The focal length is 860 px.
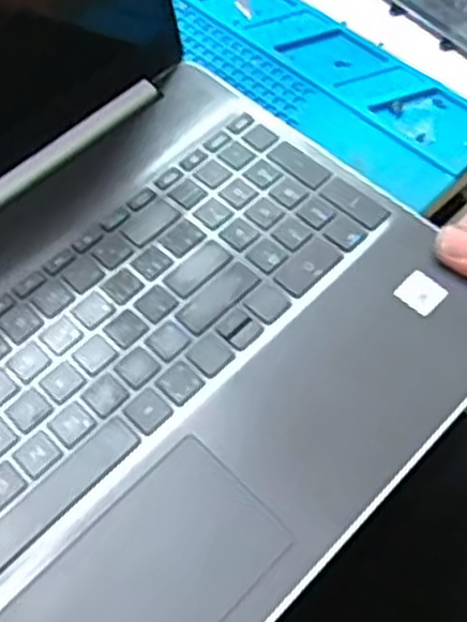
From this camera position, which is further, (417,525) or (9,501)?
(417,525)

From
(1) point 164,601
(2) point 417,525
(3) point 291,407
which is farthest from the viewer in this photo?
(2) point 417,525

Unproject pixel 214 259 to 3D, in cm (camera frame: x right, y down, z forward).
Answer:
(-0.9, -2.5, 41.4)

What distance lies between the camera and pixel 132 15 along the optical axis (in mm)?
598

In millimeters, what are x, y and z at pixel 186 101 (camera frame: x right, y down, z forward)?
(-26, -119, 476)

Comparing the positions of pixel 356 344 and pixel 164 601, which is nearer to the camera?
pixel 164 601

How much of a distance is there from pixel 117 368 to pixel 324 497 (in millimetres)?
103

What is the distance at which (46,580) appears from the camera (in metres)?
0.34

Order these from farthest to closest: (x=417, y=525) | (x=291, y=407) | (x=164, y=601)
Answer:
(x=417, y=525), (x=291, y=407), (x=164, y=601)

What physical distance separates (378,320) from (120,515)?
5.58 inches

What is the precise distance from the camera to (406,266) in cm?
41.0

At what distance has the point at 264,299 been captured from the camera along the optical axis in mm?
402

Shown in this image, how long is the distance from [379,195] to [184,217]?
9.9 centimetres

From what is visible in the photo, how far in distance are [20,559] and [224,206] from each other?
18.8 cm

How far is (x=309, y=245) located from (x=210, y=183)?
0.06m

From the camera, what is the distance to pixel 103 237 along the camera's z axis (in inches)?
16.59

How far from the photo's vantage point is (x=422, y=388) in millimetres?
381

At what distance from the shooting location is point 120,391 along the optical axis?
37.9cm

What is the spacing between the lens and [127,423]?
0.37m

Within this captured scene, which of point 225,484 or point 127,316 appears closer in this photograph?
point 225,484

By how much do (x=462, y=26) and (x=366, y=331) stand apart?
22.6 centimetres

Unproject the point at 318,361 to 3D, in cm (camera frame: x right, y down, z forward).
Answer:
(3.7, 2.1, 38.6)

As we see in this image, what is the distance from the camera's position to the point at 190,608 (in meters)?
0.34
